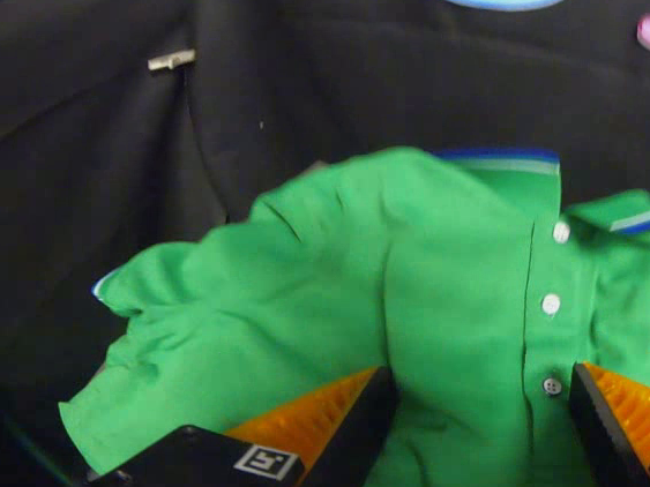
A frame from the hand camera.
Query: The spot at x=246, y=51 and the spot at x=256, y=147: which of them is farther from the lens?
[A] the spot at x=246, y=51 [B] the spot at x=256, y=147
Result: B
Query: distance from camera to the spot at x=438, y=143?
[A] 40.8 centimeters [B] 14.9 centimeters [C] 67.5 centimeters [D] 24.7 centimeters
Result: C
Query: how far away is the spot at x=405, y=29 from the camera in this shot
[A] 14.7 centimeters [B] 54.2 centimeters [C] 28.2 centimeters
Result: B
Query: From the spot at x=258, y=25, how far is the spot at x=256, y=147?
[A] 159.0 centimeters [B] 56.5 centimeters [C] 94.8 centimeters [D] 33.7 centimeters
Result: D
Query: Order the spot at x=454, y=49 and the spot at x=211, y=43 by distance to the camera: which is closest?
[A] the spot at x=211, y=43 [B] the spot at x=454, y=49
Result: B
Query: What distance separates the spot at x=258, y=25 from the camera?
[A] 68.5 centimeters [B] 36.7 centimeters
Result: A
